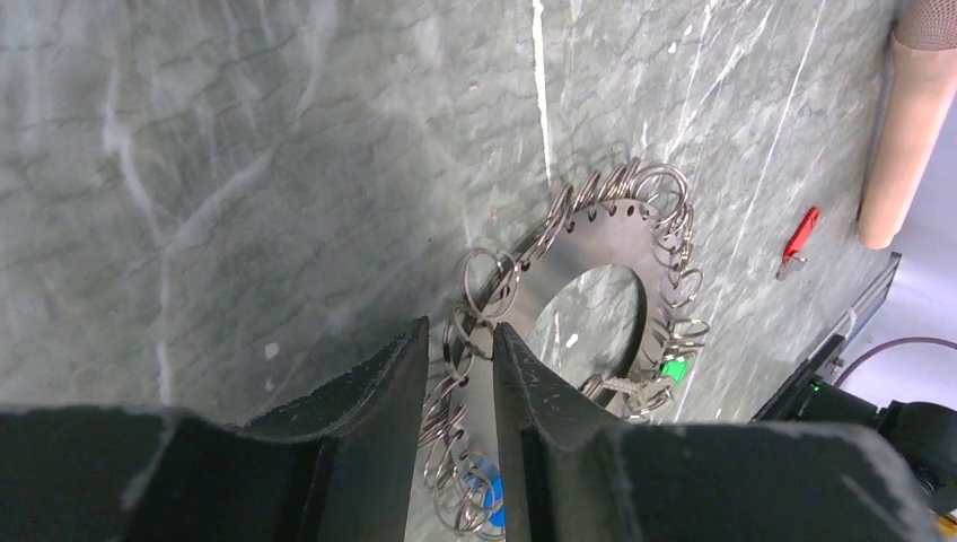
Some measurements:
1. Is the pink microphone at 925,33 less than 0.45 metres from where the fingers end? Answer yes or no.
yes
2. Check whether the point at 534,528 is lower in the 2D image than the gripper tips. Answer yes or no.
yes
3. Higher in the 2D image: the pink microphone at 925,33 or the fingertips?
the pink microphone at 925,33
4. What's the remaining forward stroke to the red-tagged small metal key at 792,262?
approx. 15.3 centimetres
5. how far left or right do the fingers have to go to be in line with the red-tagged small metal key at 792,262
right by 23.7 centimetres
